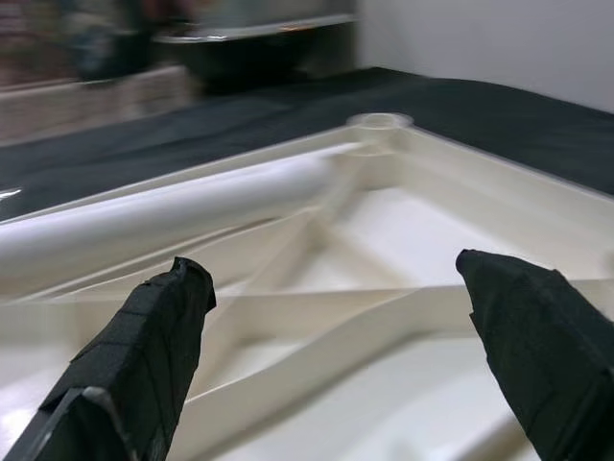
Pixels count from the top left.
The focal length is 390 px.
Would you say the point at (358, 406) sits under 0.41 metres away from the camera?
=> Yes.
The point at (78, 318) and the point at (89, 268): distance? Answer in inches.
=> 1.4 inches.
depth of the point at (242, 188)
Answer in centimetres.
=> 27.7 centimetres.
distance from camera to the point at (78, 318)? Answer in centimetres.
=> 20.8 centimetres.
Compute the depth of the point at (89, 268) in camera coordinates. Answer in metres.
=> 0.233 metres.
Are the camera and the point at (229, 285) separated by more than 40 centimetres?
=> No.
